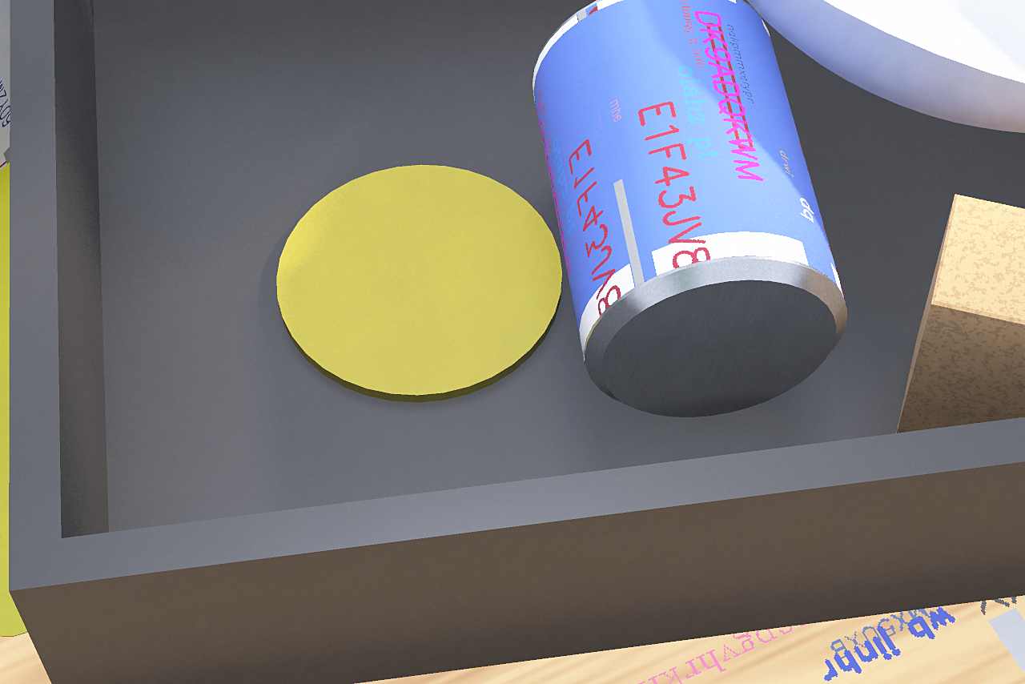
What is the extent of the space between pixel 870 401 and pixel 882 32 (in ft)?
0.36

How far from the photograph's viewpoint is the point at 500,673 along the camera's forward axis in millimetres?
556

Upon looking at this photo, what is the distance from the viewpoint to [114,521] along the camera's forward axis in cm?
58.1

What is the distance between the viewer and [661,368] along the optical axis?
1.868 feet

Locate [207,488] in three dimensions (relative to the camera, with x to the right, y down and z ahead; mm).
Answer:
(-87, 42, 586)

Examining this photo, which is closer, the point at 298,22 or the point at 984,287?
the point at 984,287

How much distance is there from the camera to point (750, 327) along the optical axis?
0.56 metres

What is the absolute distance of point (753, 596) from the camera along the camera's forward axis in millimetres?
545

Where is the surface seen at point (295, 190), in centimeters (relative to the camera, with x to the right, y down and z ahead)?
(-6.9, -4.8, 64.8)

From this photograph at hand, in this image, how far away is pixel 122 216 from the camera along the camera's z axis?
0.64 meters

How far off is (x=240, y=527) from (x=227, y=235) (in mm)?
164

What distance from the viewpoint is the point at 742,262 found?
53.9 cm

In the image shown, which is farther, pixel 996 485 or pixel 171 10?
pixel 171 10

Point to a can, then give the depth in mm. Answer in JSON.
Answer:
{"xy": [685, 207], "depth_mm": 549}

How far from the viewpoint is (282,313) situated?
0.62 meters

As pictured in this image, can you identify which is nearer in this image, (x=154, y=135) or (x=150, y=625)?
(x=150, y=625)

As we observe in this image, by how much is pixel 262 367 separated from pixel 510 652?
0.398 feet
